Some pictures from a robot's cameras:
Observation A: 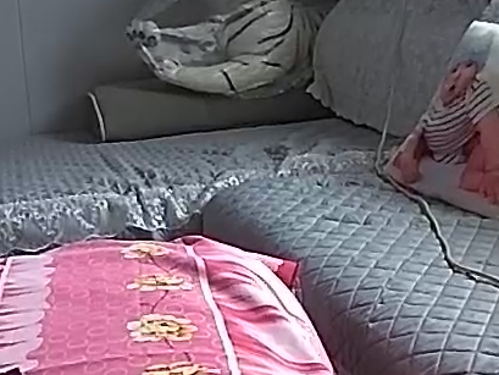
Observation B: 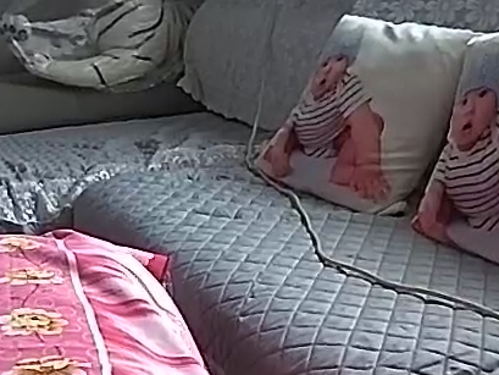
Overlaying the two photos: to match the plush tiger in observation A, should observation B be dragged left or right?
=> Right.
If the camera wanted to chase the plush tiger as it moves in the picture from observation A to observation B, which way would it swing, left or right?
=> Left.
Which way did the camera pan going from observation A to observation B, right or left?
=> Right.
